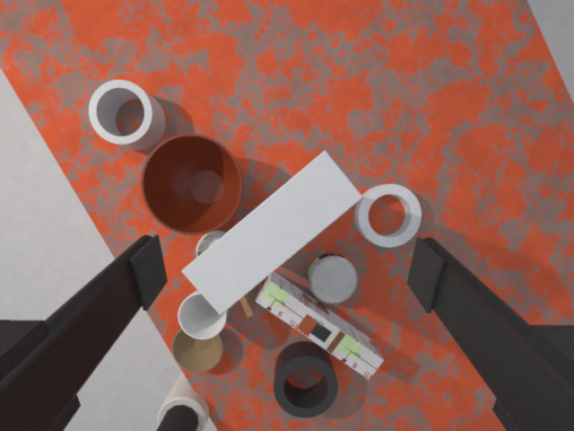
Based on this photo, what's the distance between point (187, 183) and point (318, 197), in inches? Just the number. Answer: 12.8
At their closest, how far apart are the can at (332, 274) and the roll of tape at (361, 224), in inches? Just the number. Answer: 2.0
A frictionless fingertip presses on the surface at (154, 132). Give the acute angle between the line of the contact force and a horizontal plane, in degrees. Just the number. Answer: 0
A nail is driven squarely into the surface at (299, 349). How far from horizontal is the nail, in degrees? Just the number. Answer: 0
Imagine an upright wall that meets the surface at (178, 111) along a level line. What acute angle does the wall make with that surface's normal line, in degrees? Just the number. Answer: 0
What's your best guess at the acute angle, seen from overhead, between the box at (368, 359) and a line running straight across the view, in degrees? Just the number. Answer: 36
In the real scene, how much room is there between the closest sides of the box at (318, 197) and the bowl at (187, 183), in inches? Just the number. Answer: 0.8
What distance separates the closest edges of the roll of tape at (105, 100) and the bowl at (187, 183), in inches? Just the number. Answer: 1.7
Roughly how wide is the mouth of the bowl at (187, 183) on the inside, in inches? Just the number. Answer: 5.7
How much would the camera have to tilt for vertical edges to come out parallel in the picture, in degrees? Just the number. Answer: 86
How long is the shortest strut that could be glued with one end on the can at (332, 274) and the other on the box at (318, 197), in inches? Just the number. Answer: 3.1
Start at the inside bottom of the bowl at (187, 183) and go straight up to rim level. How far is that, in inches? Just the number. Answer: 3.1
